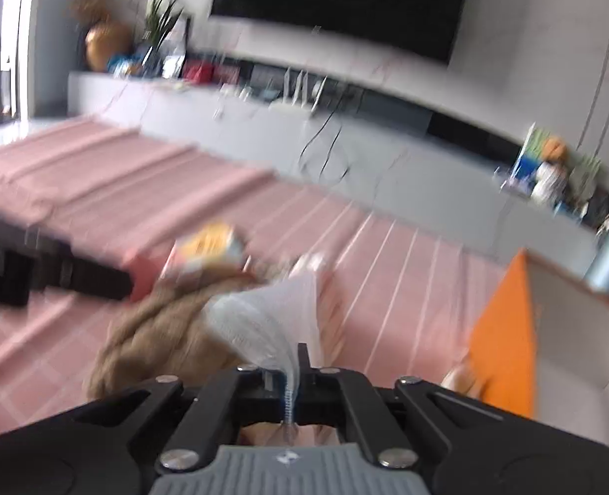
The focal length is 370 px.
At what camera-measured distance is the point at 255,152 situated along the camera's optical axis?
1.695m

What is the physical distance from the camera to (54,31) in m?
1.775

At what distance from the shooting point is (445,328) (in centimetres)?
38.6

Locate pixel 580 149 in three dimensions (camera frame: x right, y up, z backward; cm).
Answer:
(126.8, 46.3, -131.6)

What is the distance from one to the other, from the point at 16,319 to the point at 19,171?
376 mm

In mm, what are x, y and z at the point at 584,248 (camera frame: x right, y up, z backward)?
(1212, 9, -1264)

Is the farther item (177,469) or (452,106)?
(452,106)

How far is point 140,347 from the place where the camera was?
0.675ft

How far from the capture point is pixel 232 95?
5.465 ft

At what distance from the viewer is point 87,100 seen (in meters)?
1.960

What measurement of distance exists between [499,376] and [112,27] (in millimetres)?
2518

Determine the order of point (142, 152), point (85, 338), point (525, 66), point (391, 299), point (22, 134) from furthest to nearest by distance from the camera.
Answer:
point (22, 134), point (525, 66), point (142, 152), point (391, 299), point (85, 338)

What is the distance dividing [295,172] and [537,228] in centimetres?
109.9

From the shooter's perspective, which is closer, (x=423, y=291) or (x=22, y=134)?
(x=423, y=291)

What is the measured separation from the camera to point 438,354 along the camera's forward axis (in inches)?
13.74

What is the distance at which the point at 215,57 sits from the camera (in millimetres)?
1835

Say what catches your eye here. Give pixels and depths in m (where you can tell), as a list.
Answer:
- orange box (504, 327): 0.277 m
- thin white cloth (276, 317)

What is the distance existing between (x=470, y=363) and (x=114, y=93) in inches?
88.38
